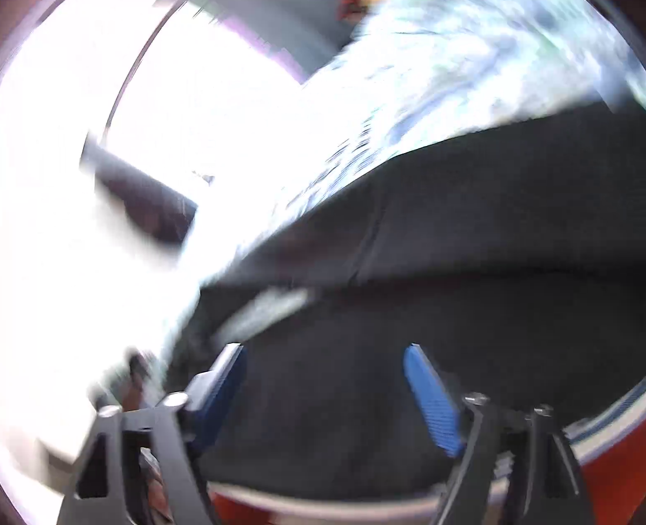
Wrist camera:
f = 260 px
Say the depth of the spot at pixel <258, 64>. 1.93m.
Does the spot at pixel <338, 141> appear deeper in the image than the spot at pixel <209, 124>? No.
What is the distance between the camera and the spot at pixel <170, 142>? 2.50m.
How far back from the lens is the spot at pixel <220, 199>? 1.30m.
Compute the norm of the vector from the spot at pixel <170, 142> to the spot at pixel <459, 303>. 3.41m.
